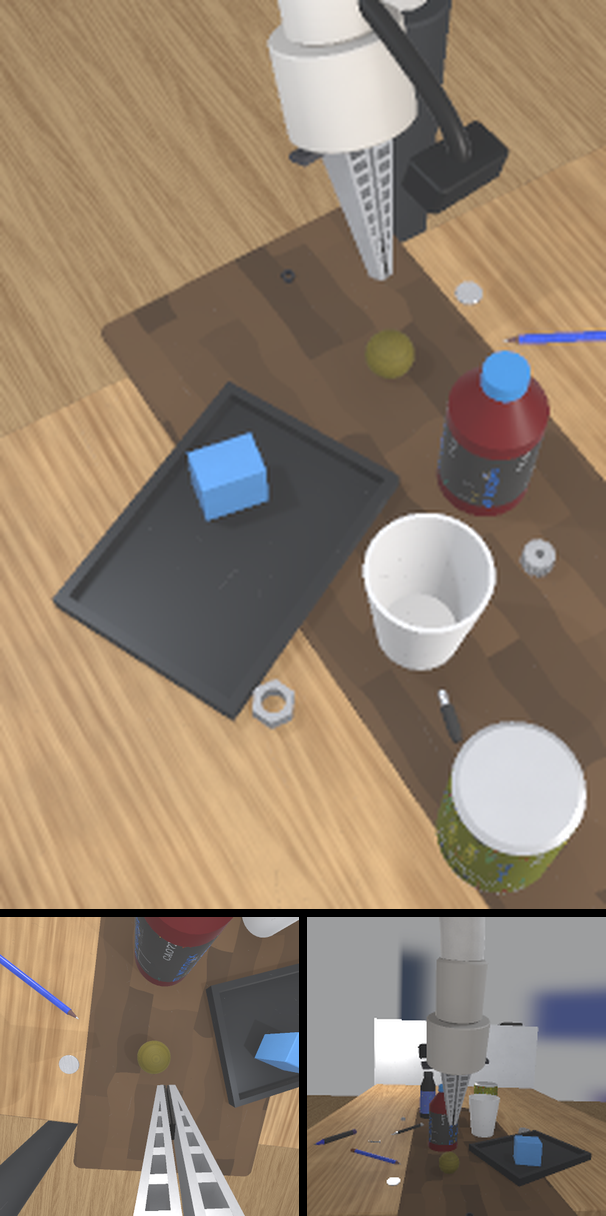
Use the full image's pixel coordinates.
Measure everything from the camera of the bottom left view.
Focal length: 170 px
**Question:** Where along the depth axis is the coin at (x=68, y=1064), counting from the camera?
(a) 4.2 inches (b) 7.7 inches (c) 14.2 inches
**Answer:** b

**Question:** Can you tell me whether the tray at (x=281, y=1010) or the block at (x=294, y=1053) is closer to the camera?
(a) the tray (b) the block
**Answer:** b

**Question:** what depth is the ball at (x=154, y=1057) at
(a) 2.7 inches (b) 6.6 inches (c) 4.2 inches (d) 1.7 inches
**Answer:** b

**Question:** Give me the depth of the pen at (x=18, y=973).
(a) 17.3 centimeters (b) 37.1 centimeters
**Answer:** a

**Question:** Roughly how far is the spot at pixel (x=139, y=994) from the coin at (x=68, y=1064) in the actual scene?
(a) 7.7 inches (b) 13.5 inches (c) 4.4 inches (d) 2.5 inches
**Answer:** c

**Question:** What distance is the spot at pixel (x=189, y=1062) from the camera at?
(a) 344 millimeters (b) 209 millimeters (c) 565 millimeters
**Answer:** b

